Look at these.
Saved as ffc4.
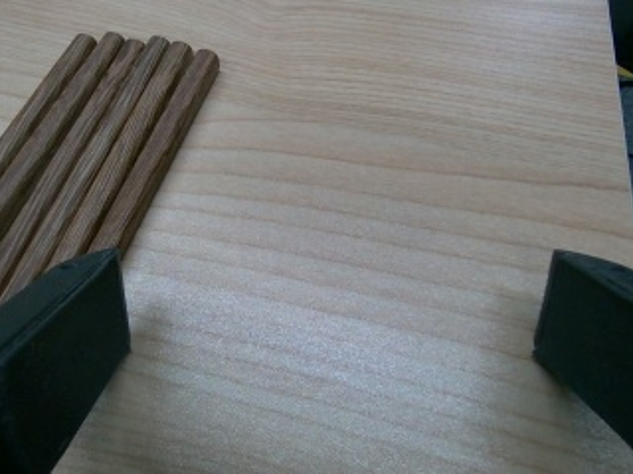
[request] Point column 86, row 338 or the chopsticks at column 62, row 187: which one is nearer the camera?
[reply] point column 86, row 338
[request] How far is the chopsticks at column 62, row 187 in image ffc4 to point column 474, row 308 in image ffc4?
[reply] approx. 10.7 cm
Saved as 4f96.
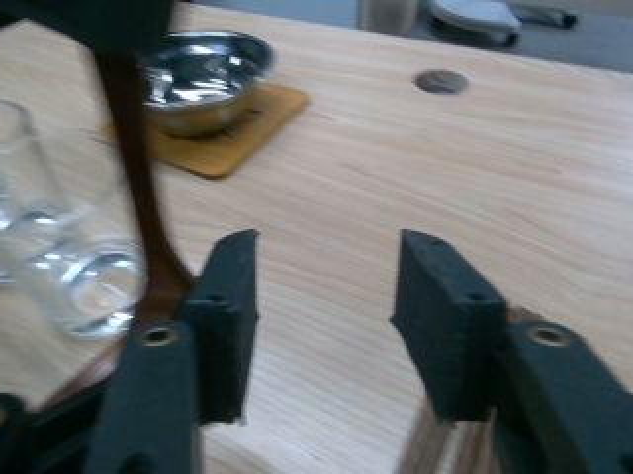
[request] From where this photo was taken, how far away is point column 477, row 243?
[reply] approx. 26.6 cm
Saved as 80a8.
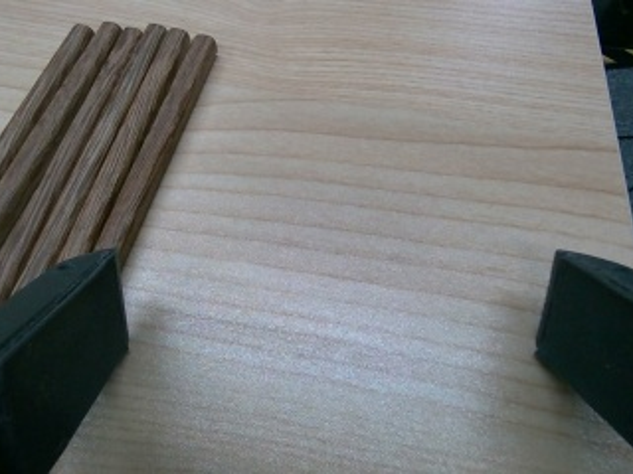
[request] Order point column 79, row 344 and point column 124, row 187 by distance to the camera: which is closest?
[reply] point column 79, row 344
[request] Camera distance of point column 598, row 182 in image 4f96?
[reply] approx. 30.4 cm
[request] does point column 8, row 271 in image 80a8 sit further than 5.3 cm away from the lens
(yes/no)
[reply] yes
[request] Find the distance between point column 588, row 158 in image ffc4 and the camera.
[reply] approx. 12.5 cm
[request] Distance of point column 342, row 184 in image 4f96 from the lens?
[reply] approx. 30.5 cm
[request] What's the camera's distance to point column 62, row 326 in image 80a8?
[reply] approx. 6.0 cm
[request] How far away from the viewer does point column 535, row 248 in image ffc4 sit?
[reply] approx. 11.1 cm
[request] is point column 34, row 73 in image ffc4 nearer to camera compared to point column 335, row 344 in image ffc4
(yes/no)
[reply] no
